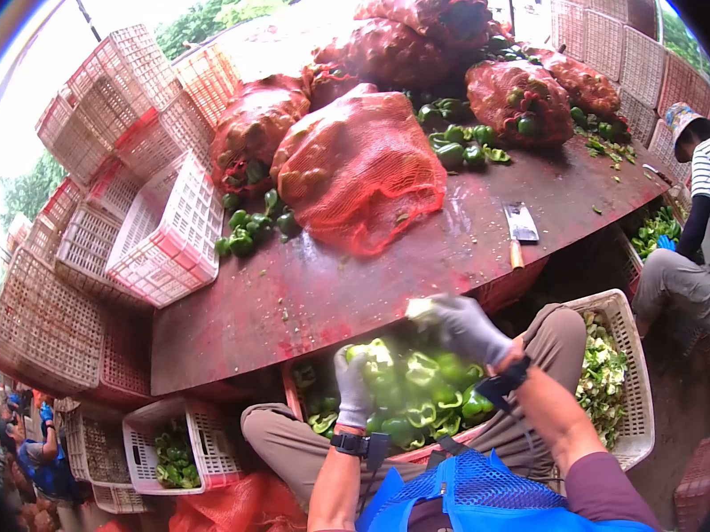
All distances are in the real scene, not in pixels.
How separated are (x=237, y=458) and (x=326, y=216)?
2.979 ft

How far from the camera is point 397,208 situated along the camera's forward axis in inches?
30.81

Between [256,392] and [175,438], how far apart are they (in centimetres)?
43.3

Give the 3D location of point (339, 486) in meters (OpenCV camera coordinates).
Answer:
(-0.025, 0.336, 0.318)

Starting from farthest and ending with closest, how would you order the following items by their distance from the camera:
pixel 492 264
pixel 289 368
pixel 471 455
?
pixel 289 368
pixel 492 264
pixel 471 455

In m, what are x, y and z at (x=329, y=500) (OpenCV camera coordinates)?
(-0.040, 0.352, 0.298)

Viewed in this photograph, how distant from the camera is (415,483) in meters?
0.277

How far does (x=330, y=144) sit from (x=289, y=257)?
0.355m

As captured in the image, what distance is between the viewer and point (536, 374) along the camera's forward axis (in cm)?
30.8

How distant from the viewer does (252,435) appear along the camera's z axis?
448 mm

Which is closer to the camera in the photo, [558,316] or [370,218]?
[558,316]

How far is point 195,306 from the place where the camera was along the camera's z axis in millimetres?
807

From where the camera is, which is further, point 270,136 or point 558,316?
point 270,136

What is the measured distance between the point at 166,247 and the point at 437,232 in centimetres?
77.4

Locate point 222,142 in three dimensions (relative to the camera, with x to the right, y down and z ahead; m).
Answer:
(-0.535, -0.509, 0.935)

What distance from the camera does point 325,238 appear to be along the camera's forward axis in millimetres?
757

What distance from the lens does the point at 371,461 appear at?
36.2cm

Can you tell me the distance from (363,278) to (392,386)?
276mm

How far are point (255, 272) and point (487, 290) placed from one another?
2.182 ft

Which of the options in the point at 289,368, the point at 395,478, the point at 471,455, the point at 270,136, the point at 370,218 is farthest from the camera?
the point at 270,136

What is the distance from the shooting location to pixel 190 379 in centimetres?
65.6

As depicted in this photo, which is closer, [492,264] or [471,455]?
[471,455]

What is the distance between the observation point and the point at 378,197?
80.0 centimetres
